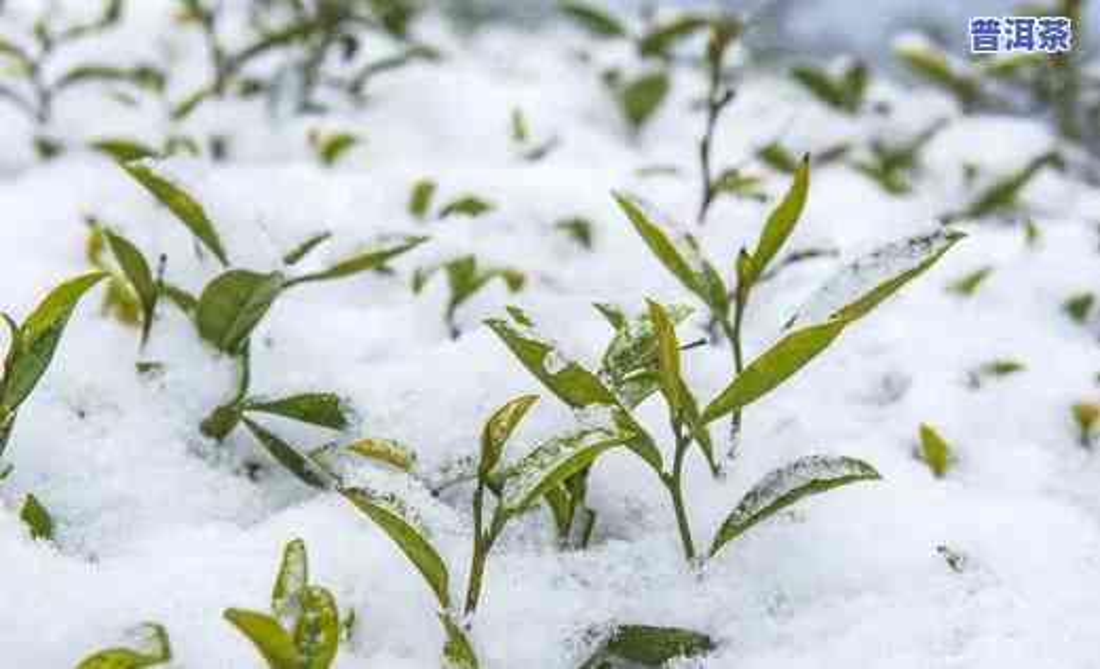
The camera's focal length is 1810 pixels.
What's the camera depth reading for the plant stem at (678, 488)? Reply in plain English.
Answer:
Approximately 39.0 centimeters.
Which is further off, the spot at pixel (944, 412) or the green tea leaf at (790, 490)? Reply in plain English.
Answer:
It's the spot at pixel (944, 412).
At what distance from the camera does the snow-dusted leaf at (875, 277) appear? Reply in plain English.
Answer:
Close to 40.9 centimeters.
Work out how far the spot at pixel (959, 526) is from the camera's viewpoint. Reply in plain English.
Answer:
About 41.2 centimeters from the camera.
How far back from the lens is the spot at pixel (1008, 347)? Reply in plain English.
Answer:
About 53.2 centimeters from the camera.
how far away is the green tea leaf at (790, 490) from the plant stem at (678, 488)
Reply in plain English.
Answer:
They're about 2.4 centimeters apart.
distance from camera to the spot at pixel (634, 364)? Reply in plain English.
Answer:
Its depth is about 40.2 centimeters.
